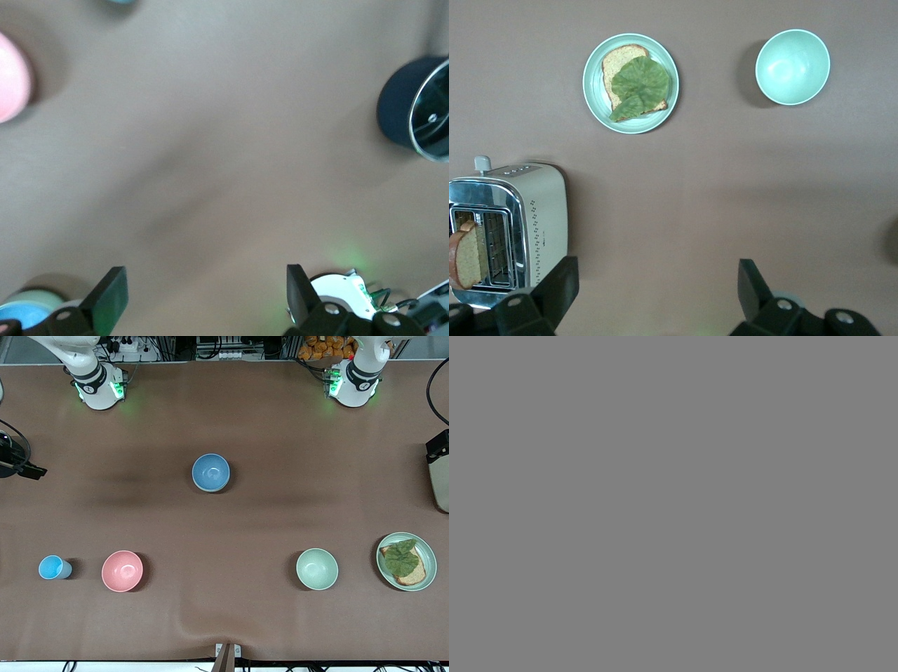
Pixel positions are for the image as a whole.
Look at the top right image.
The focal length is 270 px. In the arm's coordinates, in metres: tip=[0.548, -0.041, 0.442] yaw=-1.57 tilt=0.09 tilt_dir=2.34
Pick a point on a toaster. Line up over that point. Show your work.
Toaster: at (509, 233)
Where the gripper would land: (684, 168)
Error right in the picture ≈ -0.305 m
Error up in the picture ≈ -0.089 m
Picture right, in the arm's axes = (cos(yaw), sin(yaw)) = (cos(-1.57), sin(-1.57)) = (0.001, -1.000)
Picture up, in the arm's axes = (-sin(yaw), cos(yaw)) = (1.000, 0.001)
Move = error right × picture right + error up × picture up = -0.305 × (0.001, -1.000) + (-0.089) × (1.000, 0.001) = (-0.089, 0.305) m
New position = tip + move = (0.548, -0.041) + (-0.089, 0.305) = (0.459, 0.264) m
Distance to move = √((-0.089)² + 0.305²) = 0.318 m
Lined up before moving (within 0.02 m)? 0.318 ≥ 0.02, so no
